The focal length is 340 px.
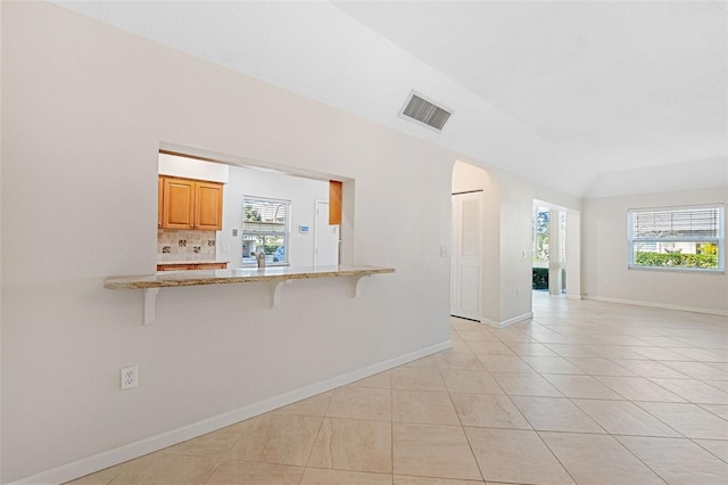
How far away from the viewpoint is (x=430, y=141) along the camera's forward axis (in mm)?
3836

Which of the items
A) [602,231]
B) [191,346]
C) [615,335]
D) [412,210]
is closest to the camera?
[191,346]

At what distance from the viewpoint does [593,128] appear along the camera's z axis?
4660 millimetres

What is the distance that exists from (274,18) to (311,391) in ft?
8.80

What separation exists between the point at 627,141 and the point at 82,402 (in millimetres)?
6964

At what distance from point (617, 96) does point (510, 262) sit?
256 cm

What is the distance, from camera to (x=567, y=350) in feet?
13.5

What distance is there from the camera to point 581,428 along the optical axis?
2334 millimetres

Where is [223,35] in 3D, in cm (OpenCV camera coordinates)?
(-87, -128, 212)

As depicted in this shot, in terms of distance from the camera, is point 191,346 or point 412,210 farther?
point 412,210

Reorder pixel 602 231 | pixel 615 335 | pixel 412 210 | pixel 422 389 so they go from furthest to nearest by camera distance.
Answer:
pixel 602 231 → pixel 615 335 → pixel 412 210 → pixel 422 389

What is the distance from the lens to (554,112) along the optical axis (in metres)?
4.08

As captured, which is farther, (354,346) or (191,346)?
(354,346)

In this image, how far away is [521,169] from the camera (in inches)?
217

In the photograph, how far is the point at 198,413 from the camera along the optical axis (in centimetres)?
218

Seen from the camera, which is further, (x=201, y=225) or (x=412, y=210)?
(x=201, y=225)

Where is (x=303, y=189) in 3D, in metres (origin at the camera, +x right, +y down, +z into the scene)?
(-1.22, -1.06, 6.84)

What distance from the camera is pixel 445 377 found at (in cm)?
321

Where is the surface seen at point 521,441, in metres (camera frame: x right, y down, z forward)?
(1.00, 1.26, 2.18)

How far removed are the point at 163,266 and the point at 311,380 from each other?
294 cm

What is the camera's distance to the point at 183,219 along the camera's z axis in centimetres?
490

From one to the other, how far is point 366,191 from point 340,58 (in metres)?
1.12

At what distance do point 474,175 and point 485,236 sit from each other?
0.97 meters
